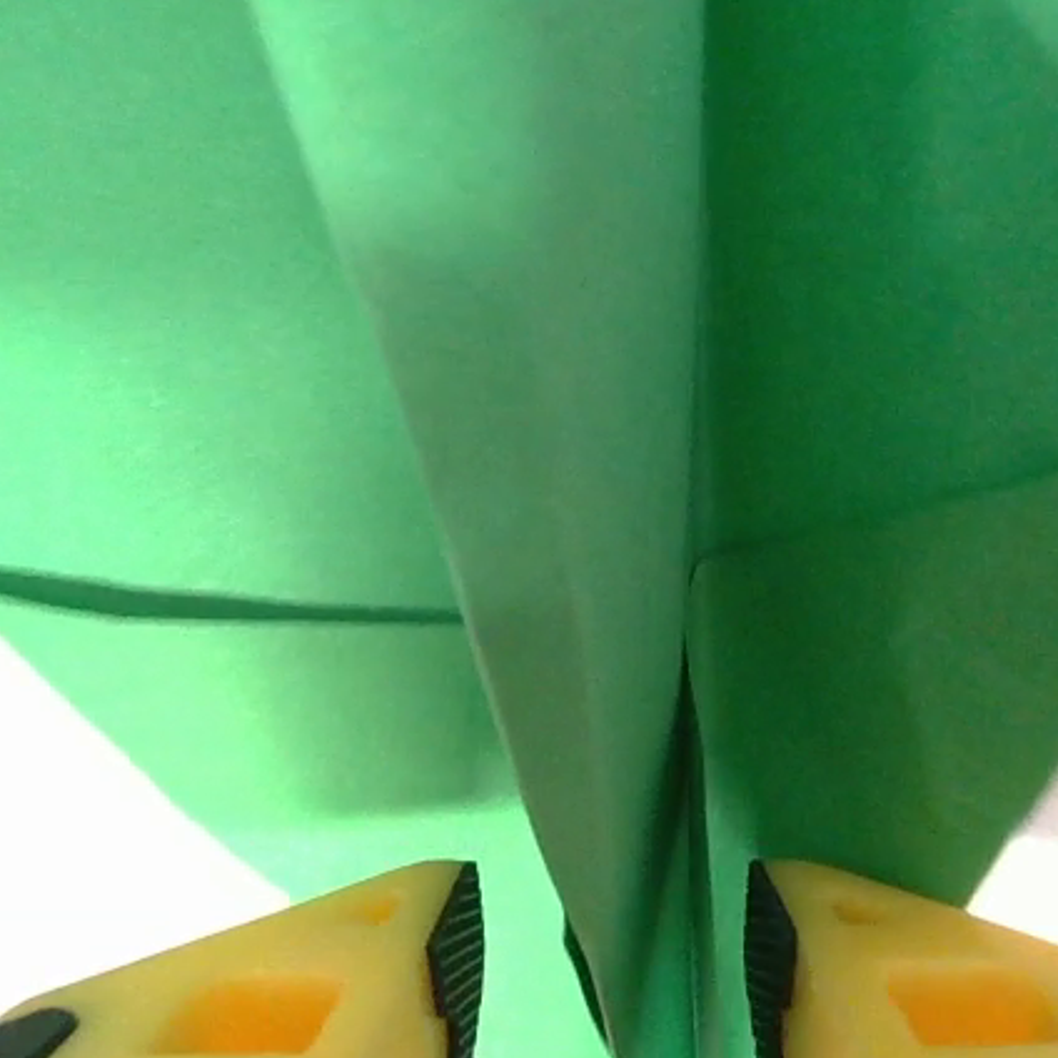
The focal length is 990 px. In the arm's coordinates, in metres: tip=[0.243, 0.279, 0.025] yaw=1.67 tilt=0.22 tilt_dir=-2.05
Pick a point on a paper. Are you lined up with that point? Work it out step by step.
Paper: pixel (427, 338)
Where the gripper would land: (615, 908)
Gap right in the picture ≈ -0.018 m
Gap up in the picture ≈ 0.053 m
Picture right, in the arm's axes = (cos(yaw), sin(yaw)) = (cos(1.67), sin(1.67)) = (-0.099, 0.995)
Picture up, in the arm's axes = (-sin(yaw), cos(yaw)) = (-0.995, -0.099)
Move = gap right × picture right + gap up × picture up = -0.018 × (-0.099, 0.995) + 0.053 × (-0.995, -0.099) = (-0.051, -0.023) m
Goal = tip + move = (0.243, 0.279) + (-0.051, -0.023) = (0.192, 0.256) m
Distance to move = √((-0.051)² + (-0.023)²) = 0.056 m
Lined up (within 0.02 m)? 0.056 ≥ 0.02, so no
